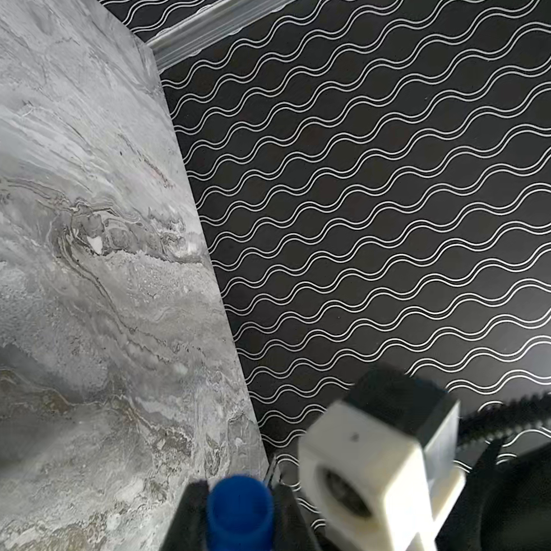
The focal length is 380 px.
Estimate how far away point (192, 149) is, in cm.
70.0
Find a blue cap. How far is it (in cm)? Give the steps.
Position in the image: (238, 500)
Edges: (207, 536), (272, 536)
Size in the image = 272 − 207 = 65 px
True size ≈ 1.3 cm
Distance = focal length × true size ÷ size in the image = 380 × 1.3 ÷ 65 = 7.6 cm
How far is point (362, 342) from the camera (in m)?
0.639
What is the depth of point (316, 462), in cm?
11.6
